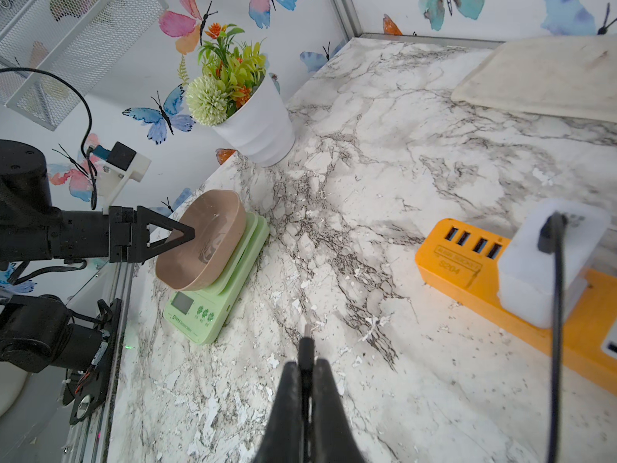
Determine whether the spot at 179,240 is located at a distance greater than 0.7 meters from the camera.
No.
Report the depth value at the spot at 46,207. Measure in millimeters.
Approximately 256 millimeters.
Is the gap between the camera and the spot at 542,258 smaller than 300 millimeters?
Yes.
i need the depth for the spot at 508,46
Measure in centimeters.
The spot at 508,46 sits about 32.0 centimeters away.
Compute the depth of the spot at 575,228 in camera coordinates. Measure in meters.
It's 0.134 meters away.
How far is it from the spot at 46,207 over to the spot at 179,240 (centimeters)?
Around 13.5 centimeters, point to point.
